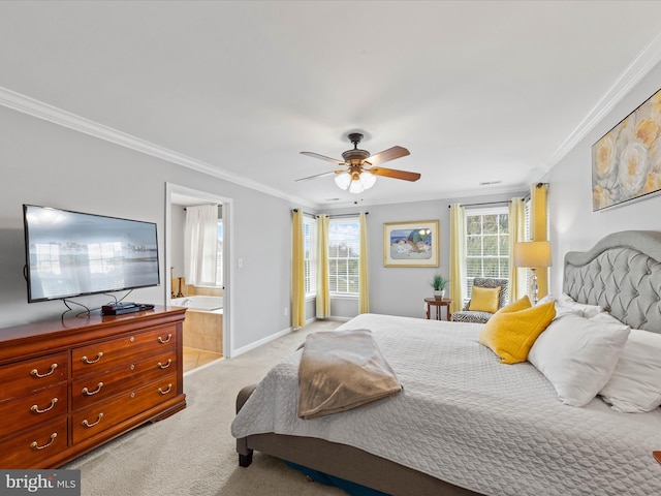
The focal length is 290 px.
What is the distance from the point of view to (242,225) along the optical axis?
423 cm

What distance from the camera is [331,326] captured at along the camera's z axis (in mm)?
5664

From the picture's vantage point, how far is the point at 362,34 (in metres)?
1.49

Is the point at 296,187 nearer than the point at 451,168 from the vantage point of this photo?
No

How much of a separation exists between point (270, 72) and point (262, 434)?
2.26 m

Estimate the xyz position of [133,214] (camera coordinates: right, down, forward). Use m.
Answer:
(-1.90, -0.32, 2.84)

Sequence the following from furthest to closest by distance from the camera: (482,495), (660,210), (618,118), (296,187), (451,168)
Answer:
(296,187) > (451,168) > (618,118) > (660,210) > (482,495)

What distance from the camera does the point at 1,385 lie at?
63.3 inches

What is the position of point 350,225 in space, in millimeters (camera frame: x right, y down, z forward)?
(421, -464, 6133)

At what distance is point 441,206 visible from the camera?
529 cm

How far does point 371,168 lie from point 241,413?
87.7 inches

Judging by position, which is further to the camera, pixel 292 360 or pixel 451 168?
pixel 451 168

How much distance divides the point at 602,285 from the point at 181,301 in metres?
5.47

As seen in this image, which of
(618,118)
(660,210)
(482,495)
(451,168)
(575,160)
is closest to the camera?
(482,495)

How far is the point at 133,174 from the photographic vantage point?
2.86 metres

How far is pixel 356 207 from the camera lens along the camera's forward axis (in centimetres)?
601

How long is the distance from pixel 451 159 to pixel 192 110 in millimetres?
2757

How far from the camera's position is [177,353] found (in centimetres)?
266

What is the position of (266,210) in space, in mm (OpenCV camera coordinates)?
(-1035, -614, 4781)

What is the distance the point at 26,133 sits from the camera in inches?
84.7

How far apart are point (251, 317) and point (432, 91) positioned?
3.67 m

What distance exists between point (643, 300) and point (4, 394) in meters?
3.61

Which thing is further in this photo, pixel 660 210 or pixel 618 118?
pixel 618 118
